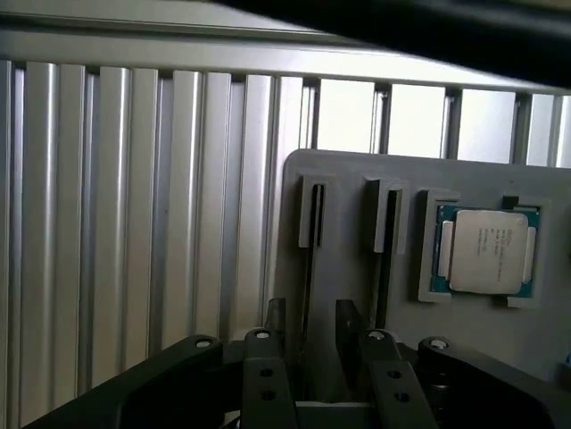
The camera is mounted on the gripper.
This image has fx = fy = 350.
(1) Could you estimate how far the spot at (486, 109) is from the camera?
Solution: About 196 mm.
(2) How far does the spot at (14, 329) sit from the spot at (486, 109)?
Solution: About 292 mm.
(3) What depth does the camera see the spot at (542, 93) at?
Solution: About 196 mm.
